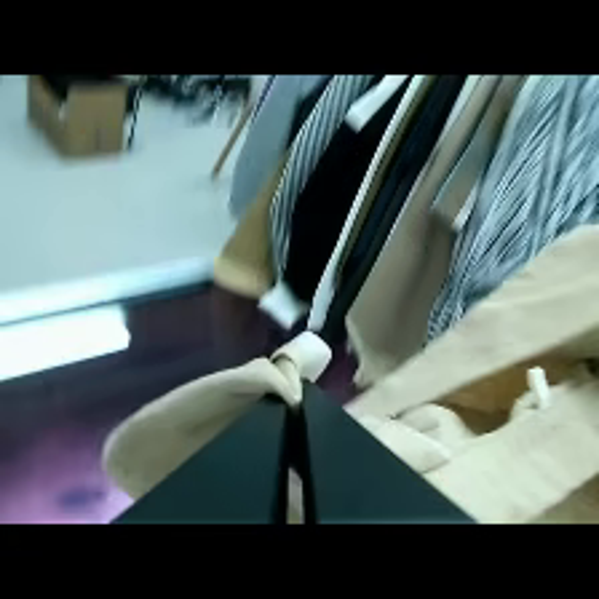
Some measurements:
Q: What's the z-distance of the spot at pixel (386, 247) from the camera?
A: Roughly 102.6 cm from the viewpoint.
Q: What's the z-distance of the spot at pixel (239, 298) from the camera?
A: Roughly 116.8 cm from the viewpoint.
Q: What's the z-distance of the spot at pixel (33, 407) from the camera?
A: Roughly 88.1 cm from the viewpoint.
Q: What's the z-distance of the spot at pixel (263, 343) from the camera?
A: Roughly 108.5 cm from the viewpoint.
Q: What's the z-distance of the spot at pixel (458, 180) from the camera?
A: Roughly 91.9 cm from the viewpoint.
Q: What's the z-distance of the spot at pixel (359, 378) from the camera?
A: Roughly 106.2 cm from the viewpoint.
